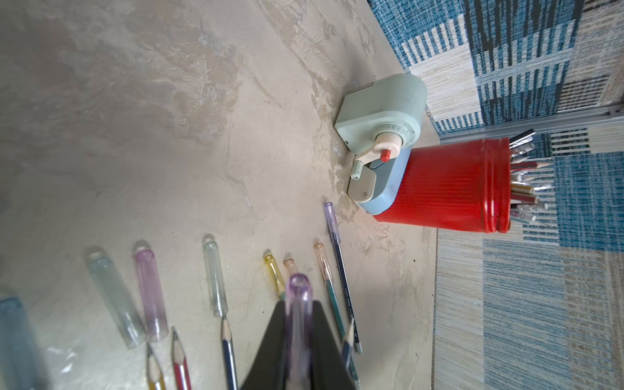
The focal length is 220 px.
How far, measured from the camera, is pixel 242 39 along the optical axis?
17.8 cm

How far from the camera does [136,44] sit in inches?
4.93

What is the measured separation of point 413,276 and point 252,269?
42.7 cm

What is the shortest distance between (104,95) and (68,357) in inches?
4.74

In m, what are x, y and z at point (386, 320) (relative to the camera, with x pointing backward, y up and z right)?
(-0.365, -0.206, 0.142)

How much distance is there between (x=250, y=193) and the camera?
177 mm

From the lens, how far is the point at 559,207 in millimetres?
535

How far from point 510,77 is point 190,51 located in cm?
64.5

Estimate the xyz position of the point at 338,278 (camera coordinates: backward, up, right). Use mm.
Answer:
(-262, -100, 43)

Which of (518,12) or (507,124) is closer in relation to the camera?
(518,12)

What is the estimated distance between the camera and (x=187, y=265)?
0.14 m

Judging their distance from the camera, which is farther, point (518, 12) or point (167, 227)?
point (518, 12)

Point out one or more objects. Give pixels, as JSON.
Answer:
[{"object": "clear purple protective cover", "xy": [297, 287]}]

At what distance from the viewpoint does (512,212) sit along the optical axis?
0.22 metres

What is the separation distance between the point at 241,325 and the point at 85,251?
10.9 centimetres

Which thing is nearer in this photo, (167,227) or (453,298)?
(167,227)

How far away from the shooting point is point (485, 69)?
0.47 m

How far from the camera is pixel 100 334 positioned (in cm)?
11.0
